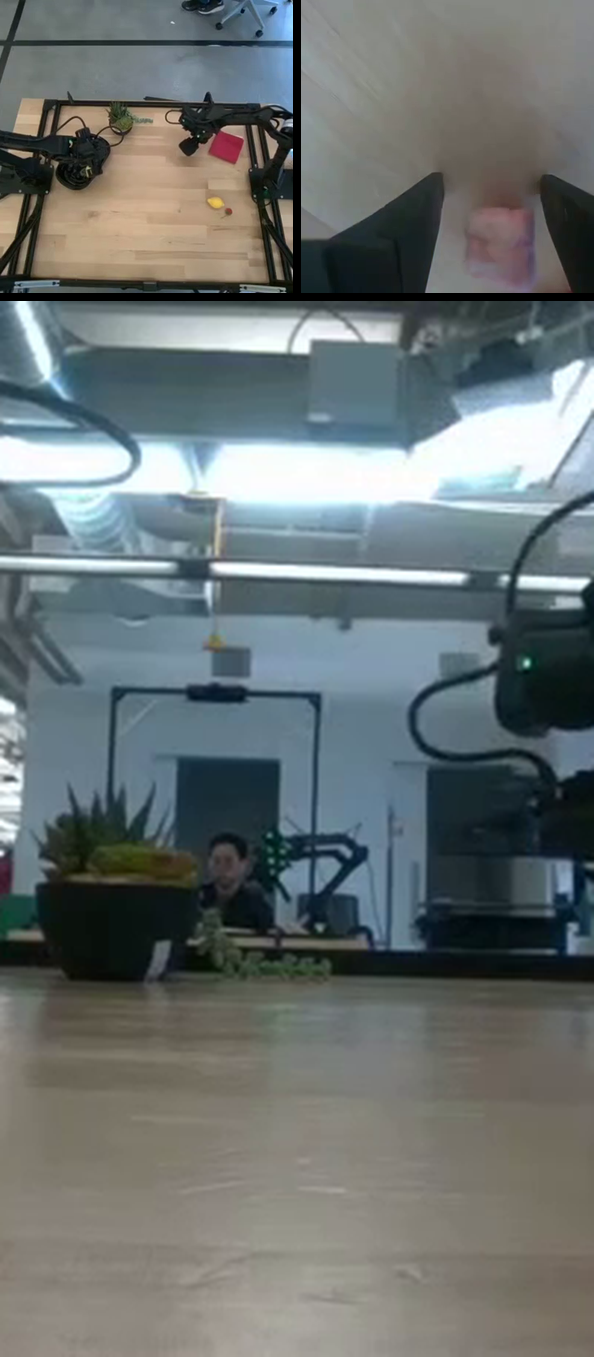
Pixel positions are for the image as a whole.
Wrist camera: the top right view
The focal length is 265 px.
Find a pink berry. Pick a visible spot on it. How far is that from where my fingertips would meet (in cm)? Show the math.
Where the fingertips would meet: pixel (495, 191), depth ~ 10.9 cm
Pink berry: pixel (500, 243), depth ~ 10.2 cm
Forward = object depth - fingertip depth = 10.2 - 10.9 = -0.7 cm
Right of the fingertips ~ 0.1 cm
Down from the fingertips ~ 1.9 cm
Total distance = sqrt(forward**2 + right**2 + down**2) = sqrt((-0.7)**2 + 0.1**2 + 1.9**2) = 2.0 cm
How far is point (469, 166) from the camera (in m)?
0.099
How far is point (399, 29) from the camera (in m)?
0.087
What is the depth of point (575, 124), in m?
0.095
